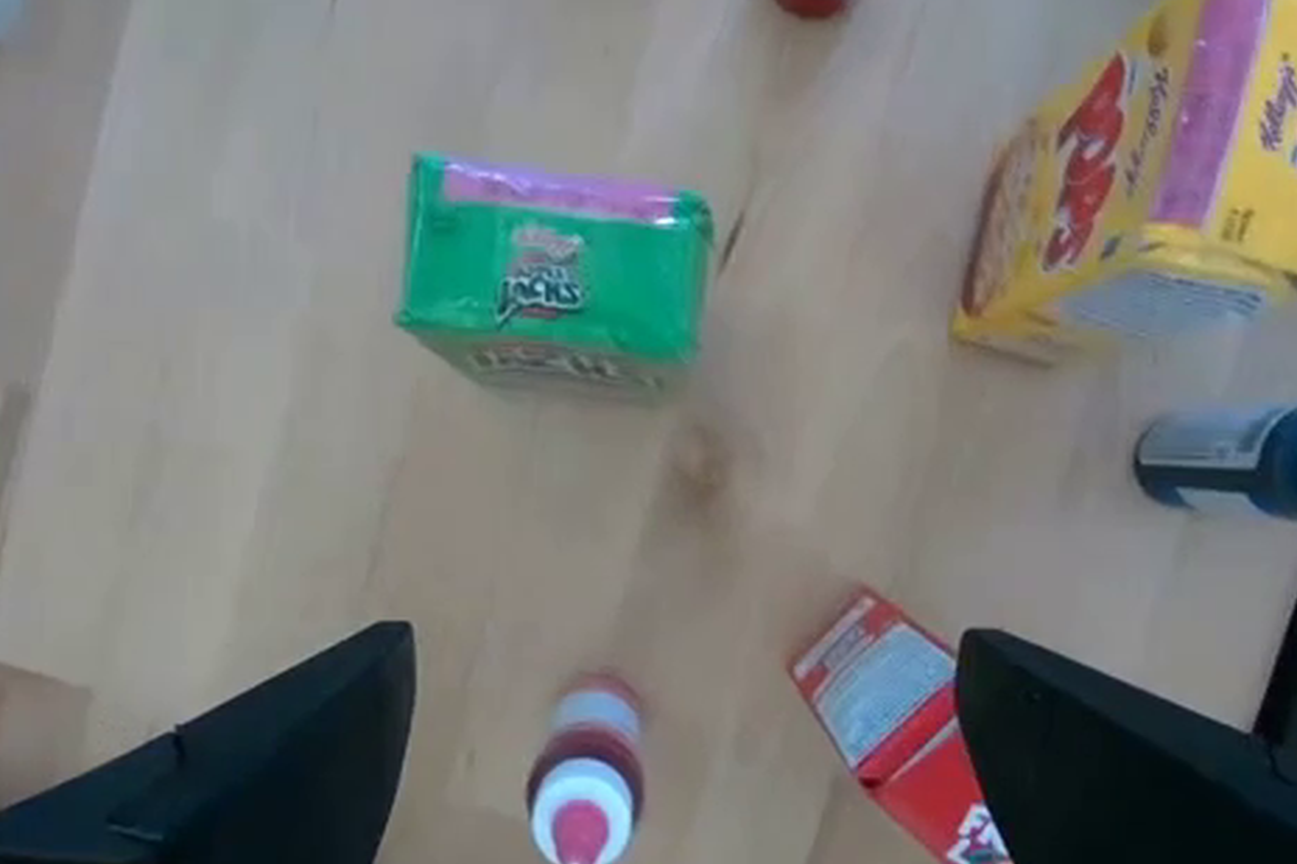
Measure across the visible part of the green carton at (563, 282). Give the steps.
Real size ~ 7.0 cm
Endpoints: (406, 260), (702, 302)
Apparent size = sqrt((702 - 406)**2 + (302 - 260)**2) = 299 px
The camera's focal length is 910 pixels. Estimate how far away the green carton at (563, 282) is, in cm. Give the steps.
Depth = focal length * real size / apparent size = 910 * 7.0 / 299 = 21.3 cm
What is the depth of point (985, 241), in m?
0.31
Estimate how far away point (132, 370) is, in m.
0.34
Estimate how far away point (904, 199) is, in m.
0.32
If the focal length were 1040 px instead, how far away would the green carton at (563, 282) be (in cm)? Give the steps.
Depth = focal length * real size / apparent size = 1040 * 7.0 / 299 = 24.3 cm
